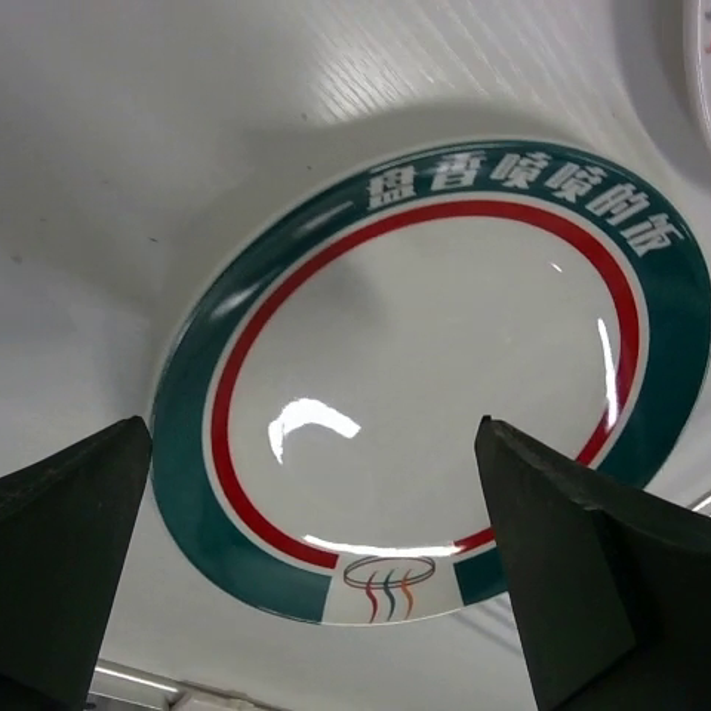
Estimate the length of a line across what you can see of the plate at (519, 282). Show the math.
Actual size ≈ 18.6 cm
Opposite edges: (186, 554), (662, 196)
Apparent size = √((662 − 186)² + (554 − 196)²) = 596 px
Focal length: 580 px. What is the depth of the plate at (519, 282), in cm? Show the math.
Distance = focal length × actual size / apparent size = 580 × 18.6 / 596 = 18.1 cm
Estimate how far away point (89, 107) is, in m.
0.141
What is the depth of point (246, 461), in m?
0.206
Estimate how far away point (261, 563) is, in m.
0.220
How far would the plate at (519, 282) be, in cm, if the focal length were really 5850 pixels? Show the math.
Distance = focal length × actual size / apparent size = 5850 × 18.6 / 596 = 182.6 cm
